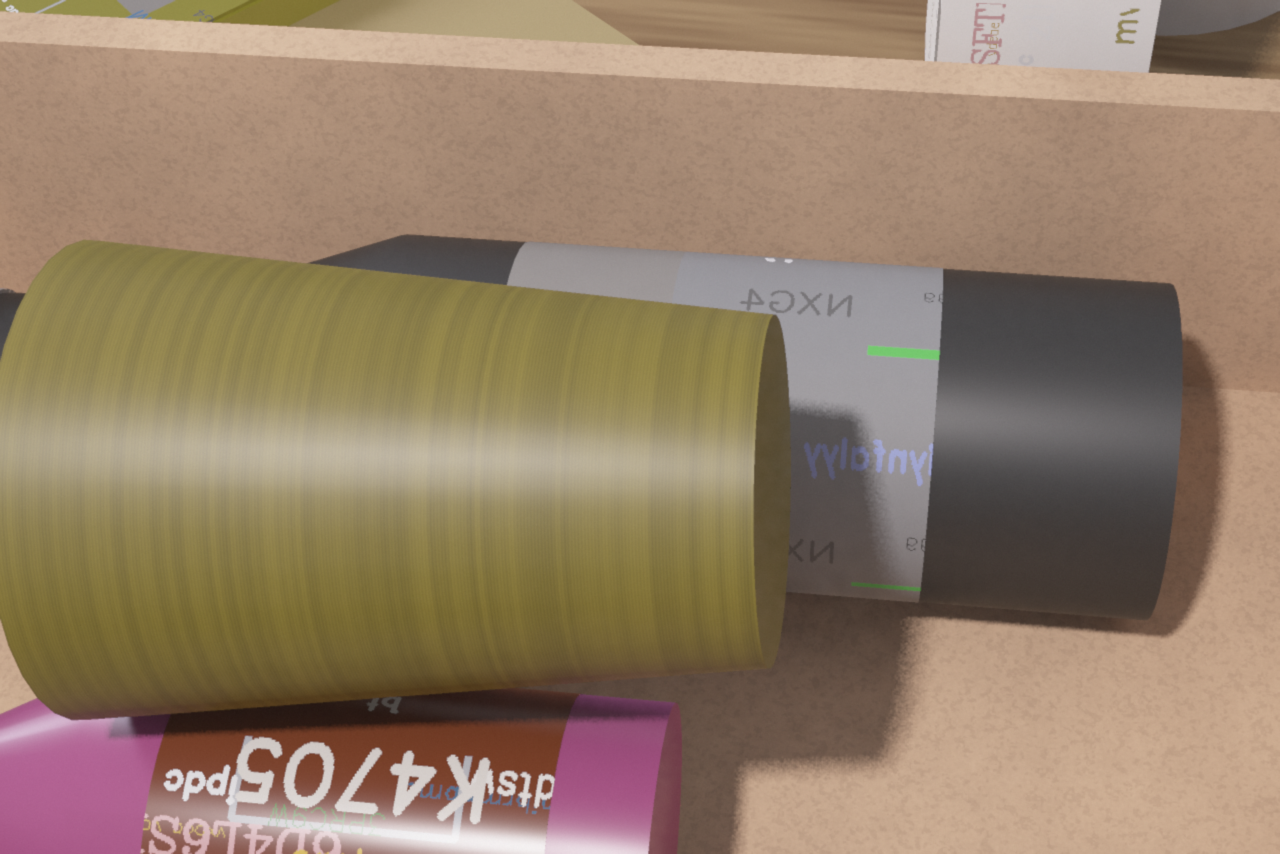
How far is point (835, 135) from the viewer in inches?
15.72

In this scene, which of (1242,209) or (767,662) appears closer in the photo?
(767,662)

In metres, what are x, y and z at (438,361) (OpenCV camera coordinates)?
(-0.027, -0.009, 0.289)

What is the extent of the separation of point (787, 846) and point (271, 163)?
0.165 metres

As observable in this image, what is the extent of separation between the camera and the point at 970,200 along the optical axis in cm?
40.7

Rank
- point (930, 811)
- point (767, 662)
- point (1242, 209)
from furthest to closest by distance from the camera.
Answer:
point (1242, 209)
point (930, 811)
point (767, 662)

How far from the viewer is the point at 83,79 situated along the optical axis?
1.355 feet

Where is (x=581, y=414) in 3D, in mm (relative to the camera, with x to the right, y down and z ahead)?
(-8, -2, 284)

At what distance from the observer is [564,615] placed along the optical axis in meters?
0.287

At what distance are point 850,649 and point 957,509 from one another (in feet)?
0.150

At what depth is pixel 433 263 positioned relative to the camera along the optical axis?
0.383 m

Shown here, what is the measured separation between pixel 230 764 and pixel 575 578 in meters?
0.072

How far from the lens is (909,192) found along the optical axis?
0.407 m

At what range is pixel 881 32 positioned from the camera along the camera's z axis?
1.712 ft

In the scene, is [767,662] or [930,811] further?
[930,811]

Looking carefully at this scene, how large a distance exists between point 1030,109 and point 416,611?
0.536ft

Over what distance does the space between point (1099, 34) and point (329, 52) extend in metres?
0.143

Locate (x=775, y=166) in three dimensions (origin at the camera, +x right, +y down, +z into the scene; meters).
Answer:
(0.025, -0.049, 0.407)

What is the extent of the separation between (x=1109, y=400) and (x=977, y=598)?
0.144ft

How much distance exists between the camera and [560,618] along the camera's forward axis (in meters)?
0.288

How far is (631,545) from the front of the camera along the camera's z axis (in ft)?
0.926

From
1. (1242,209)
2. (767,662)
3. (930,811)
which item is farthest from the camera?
(1242,209)

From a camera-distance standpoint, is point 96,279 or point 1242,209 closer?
point 96,279
